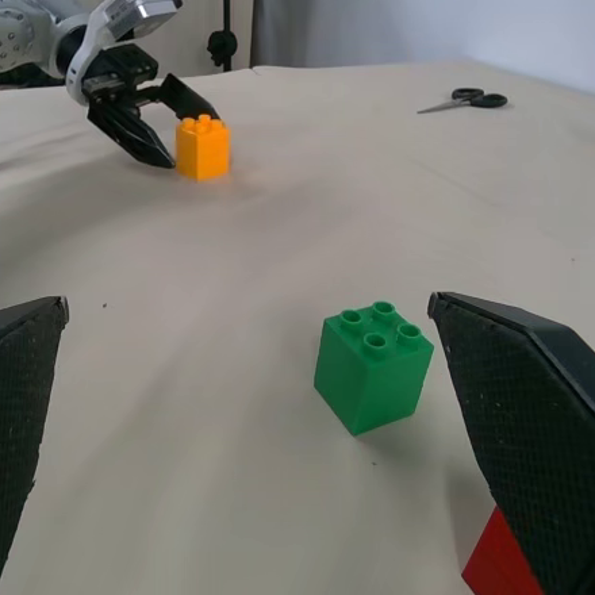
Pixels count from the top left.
[request] To make 'the orange cube at <202, 148> is ___ the camera than the green cube at <373, 364>' false, which would you put in the blank, closer to or farther from?
[reply] closer to
[request] Sweeping sideways from the photo's centre, which direction gets you to the orange cube at <202, 148> before you hit the edge, right or left?
[reply] left
[request] To swap the places of the orange cube at <202, 148> and the green cube at <373, 364>, which way in the image must the green cube at <373, 364> move, left or right?
[reply] left
[request] If the camera's view of one object were obstructed by the other after lining them up, which would be doing the obstructing, the green cube at <373, 364> or the orange cube at <202, 148>?
[reply] the green cube
